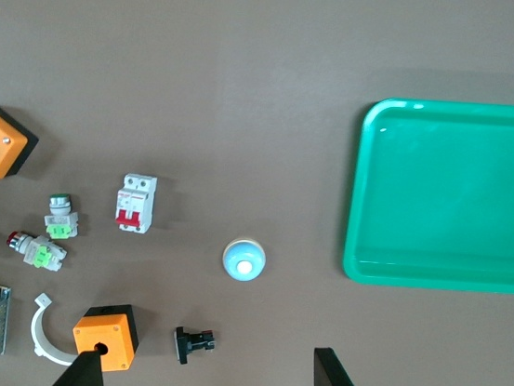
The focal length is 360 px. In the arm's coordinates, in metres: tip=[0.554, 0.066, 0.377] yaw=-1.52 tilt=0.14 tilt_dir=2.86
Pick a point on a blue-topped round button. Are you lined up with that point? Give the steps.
Blue-topped round button: pixel (244, 259)
Going straight down, the gripper lands at: (233, 200)
Error right in the picture ≈ 0.016 m
Error up in the picture ≈ -0.081 m
Picture right, in the arm's axes = (cos(yaw), sin(yaw)) = (cos(-1.52), sin(-1.52)) = (0.051, -0.999)
Picture up, in the arm's axes = (-sin(yaw), cos(yaw)) = (0.999, 0.051)
Move = error right * picture right + error up * picture up = 0.016 * (0.051, -0.999) + (-0.081) * (0.999, 0.051) = (-0.080, -0.020) m
Goal = tip + move = (0.554, 0.066) + (-0.080, -0.020) = (0.474, 0.046) m
Length of the move = sqrt((-0.080)^2 + (-0.020)^2) = 0.082 m
Lined up (within 0.02 m)? 0.082 >= 0.02, so no
